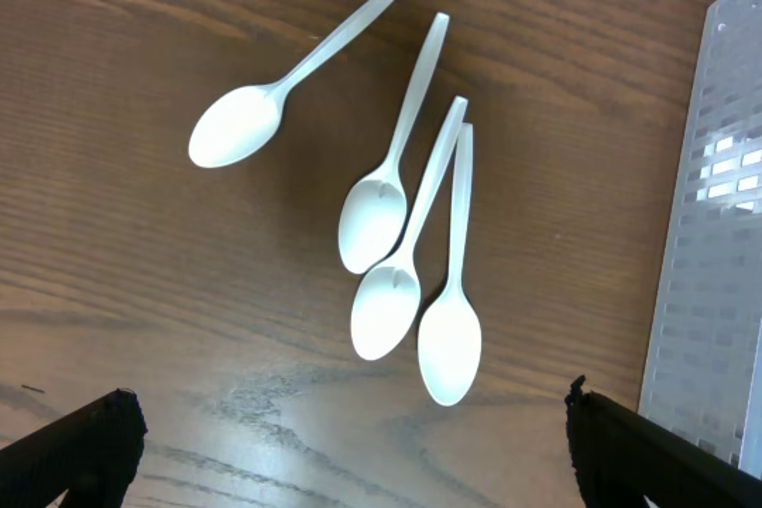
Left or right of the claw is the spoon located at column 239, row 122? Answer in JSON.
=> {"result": "left"}
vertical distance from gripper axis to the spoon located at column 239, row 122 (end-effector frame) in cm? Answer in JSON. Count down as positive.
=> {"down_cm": -2.4}
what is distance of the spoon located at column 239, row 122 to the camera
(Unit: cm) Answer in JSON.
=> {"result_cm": 26.6}
